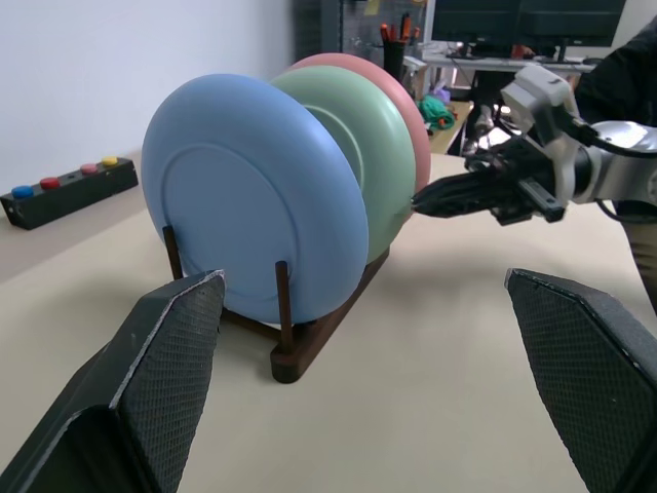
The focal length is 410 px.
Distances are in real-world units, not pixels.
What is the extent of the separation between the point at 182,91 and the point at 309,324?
0.628ft

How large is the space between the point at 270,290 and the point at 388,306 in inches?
4.91

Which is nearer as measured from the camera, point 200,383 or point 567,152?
point 200,383

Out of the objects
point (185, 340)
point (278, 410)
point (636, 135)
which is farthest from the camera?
point (636, 135)

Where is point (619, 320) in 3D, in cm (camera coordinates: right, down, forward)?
(5.0, 1.3, 6.9)

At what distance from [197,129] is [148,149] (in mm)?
59

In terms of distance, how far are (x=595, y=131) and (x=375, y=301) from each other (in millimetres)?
219

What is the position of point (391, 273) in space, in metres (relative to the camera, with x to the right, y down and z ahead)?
(0.064, 0.026, 0.412)

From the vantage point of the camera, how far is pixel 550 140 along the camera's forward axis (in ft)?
0.99

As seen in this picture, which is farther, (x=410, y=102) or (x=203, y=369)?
(x=410, y=102)

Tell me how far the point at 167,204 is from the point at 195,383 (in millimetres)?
246

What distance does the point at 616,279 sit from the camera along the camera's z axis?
1.334 feet

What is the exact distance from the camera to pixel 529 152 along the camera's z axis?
32.5cm

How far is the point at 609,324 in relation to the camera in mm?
68

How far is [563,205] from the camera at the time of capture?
1.051ft

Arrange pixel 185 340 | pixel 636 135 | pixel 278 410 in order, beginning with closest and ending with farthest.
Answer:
pixel 185 340 → pixel 278 410 → pixel 636 135

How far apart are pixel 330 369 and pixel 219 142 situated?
0.18 m

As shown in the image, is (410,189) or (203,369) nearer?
(203,369)

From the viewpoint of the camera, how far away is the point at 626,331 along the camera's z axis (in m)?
0.07

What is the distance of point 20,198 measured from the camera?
498 mm

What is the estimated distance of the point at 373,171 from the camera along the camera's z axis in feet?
1.01

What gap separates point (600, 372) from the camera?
0.07 m

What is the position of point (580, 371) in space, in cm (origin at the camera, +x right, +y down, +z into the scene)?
(4.6, 2.3, 7.3)
